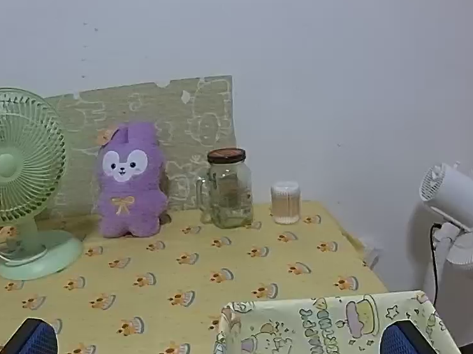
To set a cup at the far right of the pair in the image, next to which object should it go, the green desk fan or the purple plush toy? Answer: the purple plush toy
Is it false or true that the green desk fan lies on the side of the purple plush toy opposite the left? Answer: false
